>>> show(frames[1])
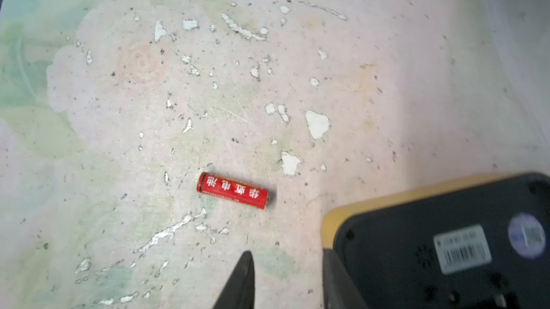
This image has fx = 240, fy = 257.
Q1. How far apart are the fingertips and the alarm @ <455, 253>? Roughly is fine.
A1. 5 inches in a straight line.

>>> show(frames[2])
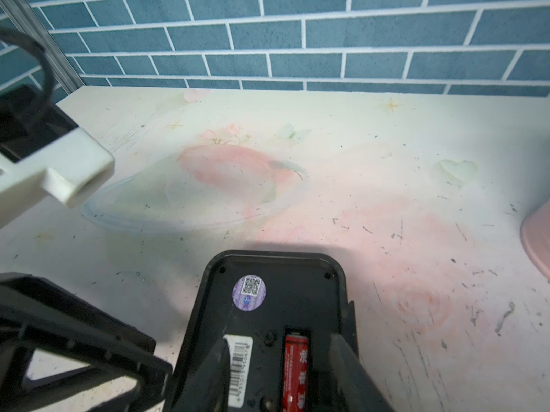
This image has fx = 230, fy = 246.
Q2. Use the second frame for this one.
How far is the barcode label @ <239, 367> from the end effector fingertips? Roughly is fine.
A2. About 2 inches straight-line.

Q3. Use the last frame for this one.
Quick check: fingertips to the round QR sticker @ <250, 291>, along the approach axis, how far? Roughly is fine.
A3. 2 inches along the approach axis.

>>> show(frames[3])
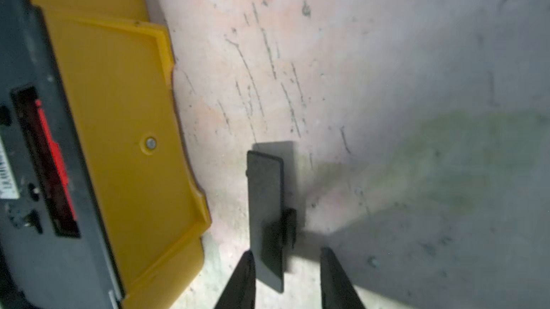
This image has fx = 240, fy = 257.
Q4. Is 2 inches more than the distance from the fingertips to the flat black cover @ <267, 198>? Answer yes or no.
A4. Yes.

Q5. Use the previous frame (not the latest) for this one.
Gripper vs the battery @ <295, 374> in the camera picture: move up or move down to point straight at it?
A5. Nudge it down.

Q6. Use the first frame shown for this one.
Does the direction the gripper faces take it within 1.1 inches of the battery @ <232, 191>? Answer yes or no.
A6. No.

